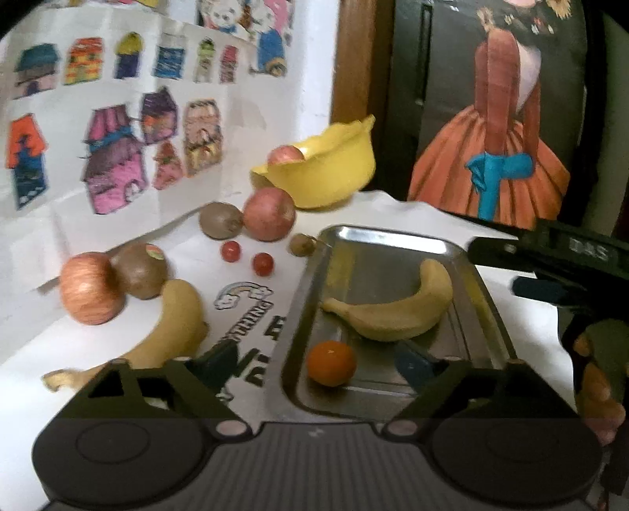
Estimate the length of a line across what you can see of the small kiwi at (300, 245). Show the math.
Physical span ≈ 3.2 cm
Edges: (289, 242), (315, 249)
Span in pixels = √((315 − 289)² + (249 − 242)²) = 27 px
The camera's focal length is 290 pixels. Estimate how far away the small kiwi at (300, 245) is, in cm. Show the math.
Distance = focal length × physical span ÷ span in pixels = 290 × 3.2 ÷ 27 = 34.4 cm
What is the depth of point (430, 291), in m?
0.258
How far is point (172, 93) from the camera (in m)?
0.268
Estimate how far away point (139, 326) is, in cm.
22.4
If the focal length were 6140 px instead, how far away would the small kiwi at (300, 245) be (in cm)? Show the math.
Distance = focal length × physical span ÷ span in pixels = 6140 × 3.2 ÷ 27 = 727.7 cm
